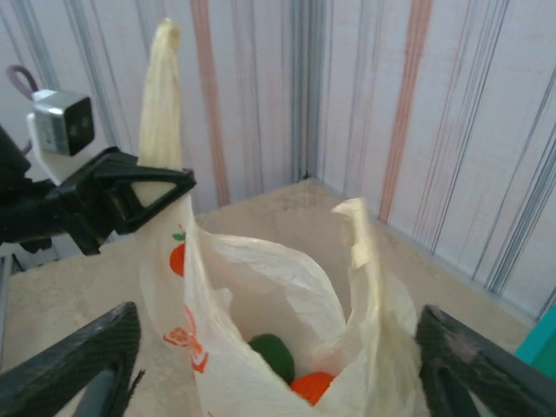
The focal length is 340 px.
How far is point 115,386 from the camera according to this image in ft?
0.28

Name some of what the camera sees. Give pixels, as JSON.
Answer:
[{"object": "orange round", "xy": [313, 386]}]

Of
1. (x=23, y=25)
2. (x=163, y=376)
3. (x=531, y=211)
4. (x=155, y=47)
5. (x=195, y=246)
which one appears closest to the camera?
(x=155, y=47)

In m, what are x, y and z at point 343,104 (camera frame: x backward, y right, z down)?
(-0.804, 0.159, -0.239)

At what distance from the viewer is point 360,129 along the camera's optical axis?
780 millimetres

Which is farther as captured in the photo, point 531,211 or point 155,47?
point 531,211

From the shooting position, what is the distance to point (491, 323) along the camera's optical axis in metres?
0.53

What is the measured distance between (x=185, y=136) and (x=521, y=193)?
660 mm

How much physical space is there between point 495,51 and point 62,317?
79.4 cm

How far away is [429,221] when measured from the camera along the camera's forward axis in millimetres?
684

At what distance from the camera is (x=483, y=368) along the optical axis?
0.220 feet

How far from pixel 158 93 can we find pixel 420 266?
56.6 cm

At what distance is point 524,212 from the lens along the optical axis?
524 mm

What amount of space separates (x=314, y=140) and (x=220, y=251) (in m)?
0.69

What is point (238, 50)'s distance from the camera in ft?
2.50

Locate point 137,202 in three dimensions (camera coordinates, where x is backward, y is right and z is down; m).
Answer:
(-0.315, -0.128, -0.003)

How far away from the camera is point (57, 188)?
27.6cm

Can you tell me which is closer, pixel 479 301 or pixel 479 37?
pixel 479 37
